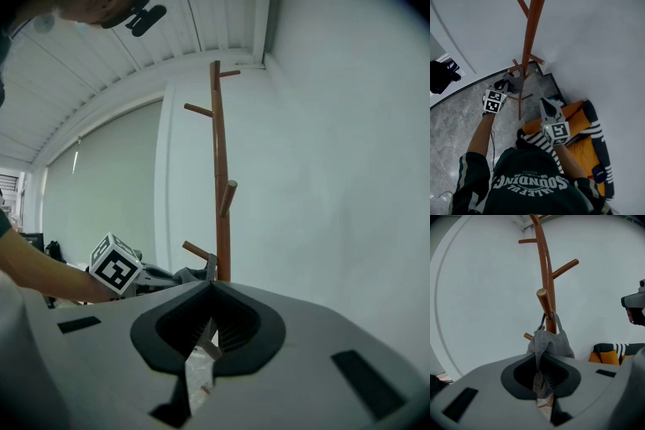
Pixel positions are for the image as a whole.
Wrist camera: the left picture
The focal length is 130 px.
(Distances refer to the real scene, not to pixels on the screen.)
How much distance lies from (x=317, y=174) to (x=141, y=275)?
0.858 metres

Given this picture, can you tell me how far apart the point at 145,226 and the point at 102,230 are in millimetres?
538

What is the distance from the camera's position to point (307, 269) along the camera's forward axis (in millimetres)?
596

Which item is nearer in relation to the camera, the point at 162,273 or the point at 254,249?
the point at 162,273

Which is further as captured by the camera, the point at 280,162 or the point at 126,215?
the point at 126,215

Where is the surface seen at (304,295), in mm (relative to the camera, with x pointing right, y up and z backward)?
(542, -491, -593)

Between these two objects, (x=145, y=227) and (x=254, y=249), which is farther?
(x=145, y=227)

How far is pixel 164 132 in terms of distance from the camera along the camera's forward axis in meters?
0.760

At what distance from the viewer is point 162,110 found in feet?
2.493

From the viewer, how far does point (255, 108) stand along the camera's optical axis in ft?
2.139

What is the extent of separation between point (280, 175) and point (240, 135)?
33.2 centimetres

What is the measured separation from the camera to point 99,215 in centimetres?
95.8

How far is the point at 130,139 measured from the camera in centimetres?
88.7

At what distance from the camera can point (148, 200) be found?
86.8 cm

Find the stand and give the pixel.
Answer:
(219, 167)

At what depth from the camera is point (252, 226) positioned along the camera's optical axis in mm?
681

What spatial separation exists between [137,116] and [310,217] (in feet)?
5.071

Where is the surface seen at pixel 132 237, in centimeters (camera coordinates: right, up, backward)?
(-66.1, -17.6, -90.4)
